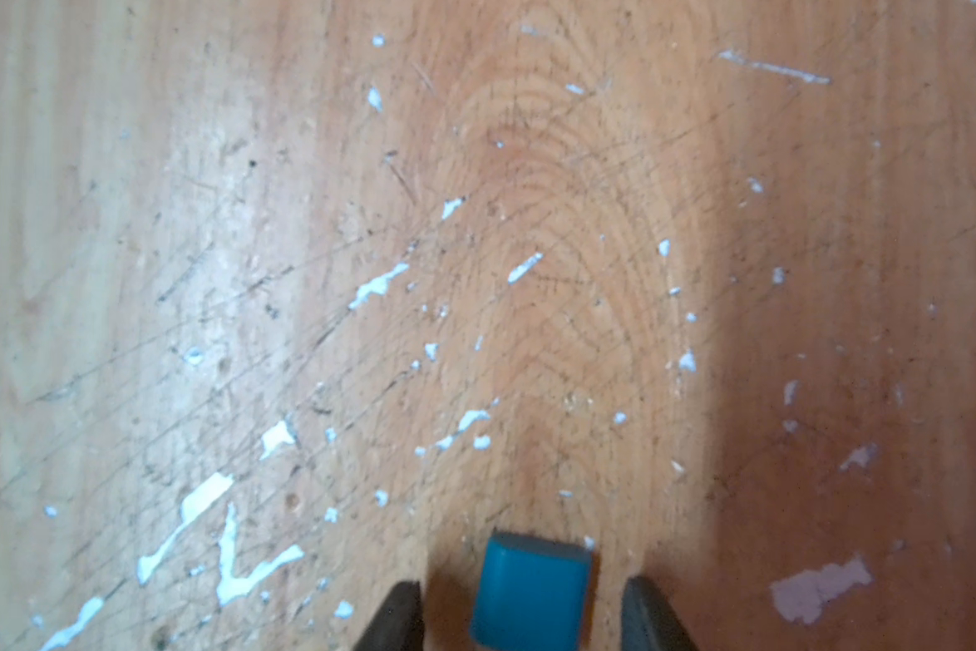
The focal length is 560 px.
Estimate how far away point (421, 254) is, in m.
0.103
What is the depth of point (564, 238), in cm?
10.5
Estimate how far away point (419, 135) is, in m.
0.103
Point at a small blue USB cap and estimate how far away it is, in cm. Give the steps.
Pixel: (529, 598)
Edges: (479, 587), (588, 607)
Span in pixels = √((588 − 479)² + (607 − 587)²) = 111 px
Actual span ≈ 2.0 cm
Distance = focal length × actual span ÷ span in pixels = 560 × 2.0 ÷ 111 = 10.1 cm
